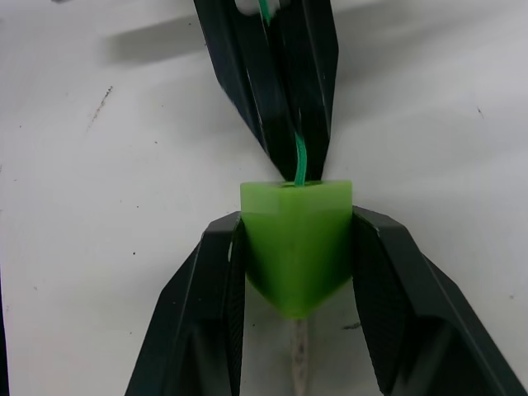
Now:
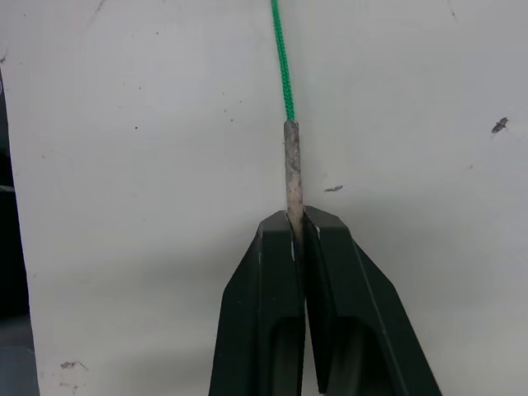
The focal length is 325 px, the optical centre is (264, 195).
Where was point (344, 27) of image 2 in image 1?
[366, 133]
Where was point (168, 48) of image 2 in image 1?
[168, 161]
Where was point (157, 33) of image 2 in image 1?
[156, 143]
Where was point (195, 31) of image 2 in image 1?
[197, 141]
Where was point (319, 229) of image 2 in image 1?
on the gripper
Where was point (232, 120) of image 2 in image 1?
hidden
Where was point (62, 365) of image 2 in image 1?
out of view
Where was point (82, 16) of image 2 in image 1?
[78, 126]
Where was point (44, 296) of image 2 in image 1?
out of view
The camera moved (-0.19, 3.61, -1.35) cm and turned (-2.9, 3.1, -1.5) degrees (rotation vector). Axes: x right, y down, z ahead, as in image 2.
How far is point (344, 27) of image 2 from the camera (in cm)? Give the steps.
In image 1: (366, 133)
Lens distortion: small
Corrected for the turn = (366, 133) rotated by (2.9, -3.1, 1.5) degrees = (350, 119)
Shift in y = 119 − 27 = 92 px
Pixels from centre = 119 − 195 = -76 px
Depth = (focal length × move down − pixels from centre × move ahead) / shift = (325 × 3.61 − (-76) × (-1.35)) / 92 = (1173.25 − 102.6) / 92 = 1070.65 / 92 = 11.6 cm
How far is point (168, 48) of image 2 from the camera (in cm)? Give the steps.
In image 1: (168, 161)
Lens distortion: small
Corrected for the turn = (168, 161) rotated by (2.9, -3.1, 1.5) degrees = (149, 141)
Shift in y = 141 − 48 = 93 px
Pixels from centre = 141 − 195 = -54 px
Depth = (focal length × move down − pixels from centre × move ahead) / shift = (325 × 3.61 − (-54) × (-1.35)) / 93 = (1173.25 − 72.9) / 93 = 1100.35 / 93 = 11.8 cm
